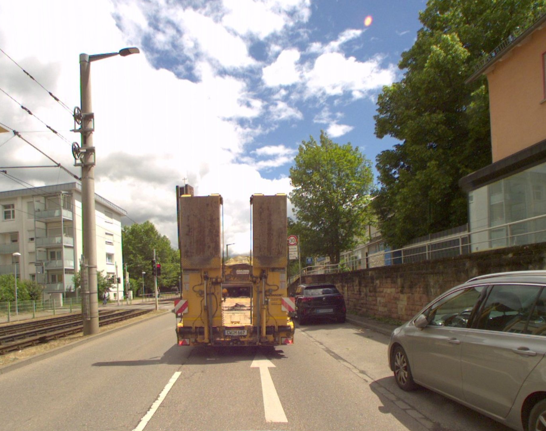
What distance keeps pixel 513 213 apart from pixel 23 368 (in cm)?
1304

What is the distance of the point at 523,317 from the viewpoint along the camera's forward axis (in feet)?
11.1

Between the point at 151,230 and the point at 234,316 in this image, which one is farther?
the point at 151,230

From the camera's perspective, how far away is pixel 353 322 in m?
13.9

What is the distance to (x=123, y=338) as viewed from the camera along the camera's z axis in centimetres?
1096

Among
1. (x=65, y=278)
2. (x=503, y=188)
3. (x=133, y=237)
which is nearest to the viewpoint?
(x=503, y=188)

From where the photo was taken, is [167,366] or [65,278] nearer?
[167,366]

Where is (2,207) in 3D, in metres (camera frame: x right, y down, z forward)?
(-33.92, -1.00, 46.15)

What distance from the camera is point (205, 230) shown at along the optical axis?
26.8 ft

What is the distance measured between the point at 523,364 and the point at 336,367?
3974 mm

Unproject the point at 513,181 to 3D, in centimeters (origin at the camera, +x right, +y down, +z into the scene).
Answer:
(677, -82, 1218)

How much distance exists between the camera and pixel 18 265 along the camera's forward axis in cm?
4545

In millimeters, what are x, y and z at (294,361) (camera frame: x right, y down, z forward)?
(411, 2902, 7521)

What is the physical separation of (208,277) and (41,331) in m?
10.7

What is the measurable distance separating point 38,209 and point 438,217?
43799 millimetres

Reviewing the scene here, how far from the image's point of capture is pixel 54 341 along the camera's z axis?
38.1ft

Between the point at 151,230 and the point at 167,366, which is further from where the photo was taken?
the point at 151,230

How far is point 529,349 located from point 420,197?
13.2m

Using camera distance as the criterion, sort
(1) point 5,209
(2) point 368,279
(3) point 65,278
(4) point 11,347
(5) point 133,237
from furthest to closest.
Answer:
(5) point 133,237 > (1) point 5,209 > (3) point 65,278 > (2) point 368,279 > (4) point 11,347

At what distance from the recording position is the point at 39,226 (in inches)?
1758

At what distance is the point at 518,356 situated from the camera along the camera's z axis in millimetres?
3266

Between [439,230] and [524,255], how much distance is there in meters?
11.4

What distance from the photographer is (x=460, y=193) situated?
1617 centimetres
